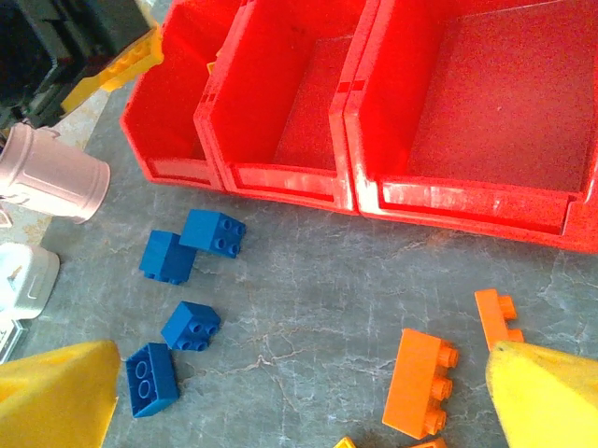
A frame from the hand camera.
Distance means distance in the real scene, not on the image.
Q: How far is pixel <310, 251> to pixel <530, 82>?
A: 18.1 cm
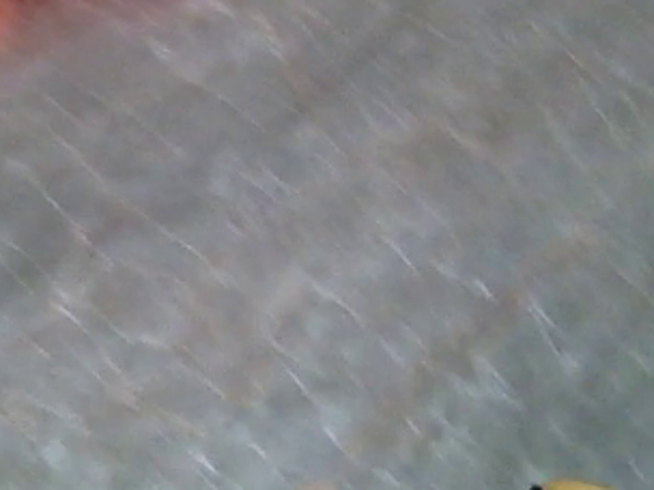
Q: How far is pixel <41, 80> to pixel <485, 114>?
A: 13.9 cm
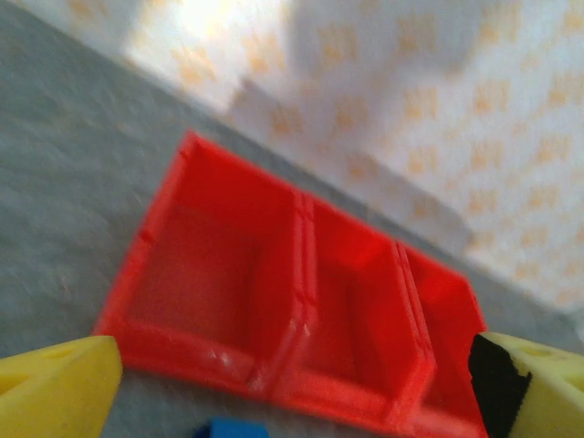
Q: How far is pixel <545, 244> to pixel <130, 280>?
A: 72.7 cm
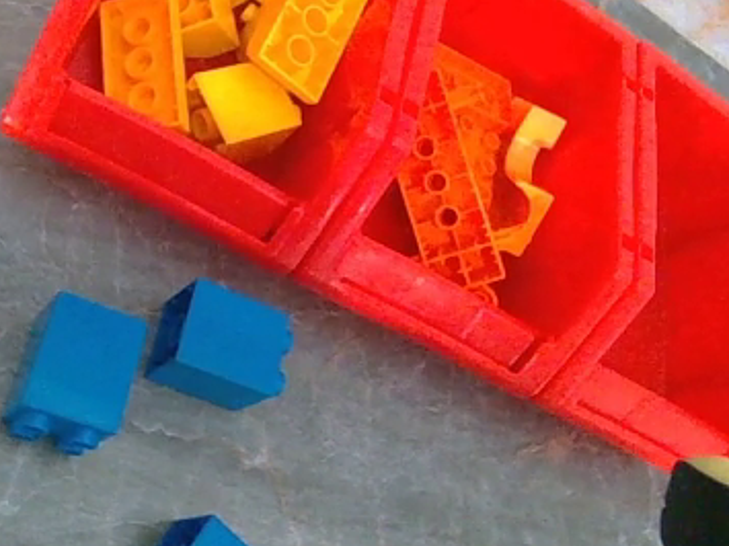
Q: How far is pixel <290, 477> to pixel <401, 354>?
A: 7.8 cm
